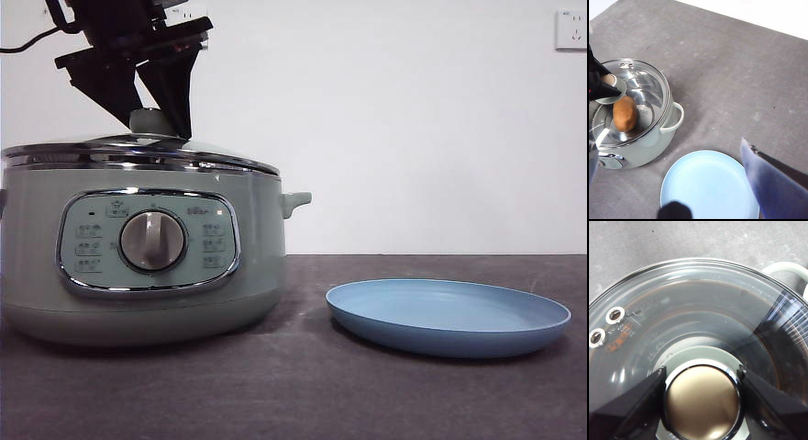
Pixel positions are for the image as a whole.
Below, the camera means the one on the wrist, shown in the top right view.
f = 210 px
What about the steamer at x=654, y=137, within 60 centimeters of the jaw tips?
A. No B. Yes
B. Yes

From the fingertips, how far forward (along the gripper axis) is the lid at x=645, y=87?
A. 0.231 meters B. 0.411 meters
B. 0.411 meters

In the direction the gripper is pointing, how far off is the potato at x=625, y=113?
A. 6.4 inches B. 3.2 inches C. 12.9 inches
C. 12.9 inches

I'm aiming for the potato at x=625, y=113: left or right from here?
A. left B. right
A. left

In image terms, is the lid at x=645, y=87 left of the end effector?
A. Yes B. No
A. Yes

